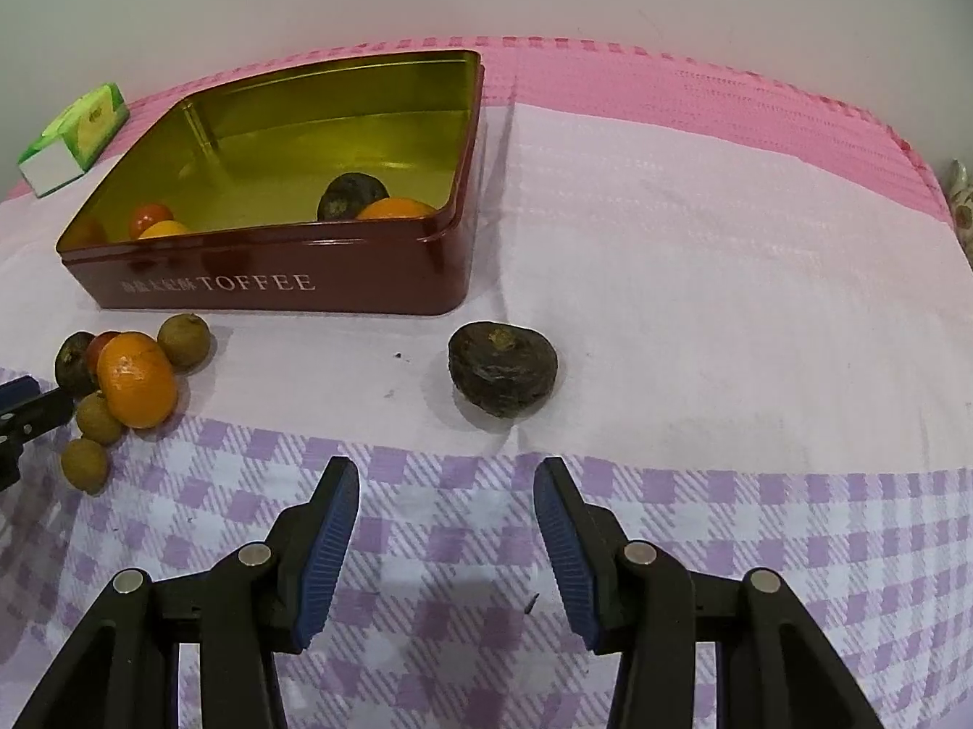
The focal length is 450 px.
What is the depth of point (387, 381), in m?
0.171
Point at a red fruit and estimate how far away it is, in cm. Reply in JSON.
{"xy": [151, 213], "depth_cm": 21.7}
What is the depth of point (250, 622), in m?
0.057
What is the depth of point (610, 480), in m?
0.139
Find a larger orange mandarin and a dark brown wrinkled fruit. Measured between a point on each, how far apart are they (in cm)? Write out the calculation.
Larger orange mandarin: at (135, 376), depth ≈ 14.5 cm
Dark brown wrinkled fruit: at (502, 366), depth ≈ 14.1 cm
Offset across the image ≈ 14.1 cm
Depth offset = 14.5 - 14.1 = 0.4 cm
Total distance = √(offset across the image² + depth offset²) = √(14.1² + 0.4²) = 14.1 cm
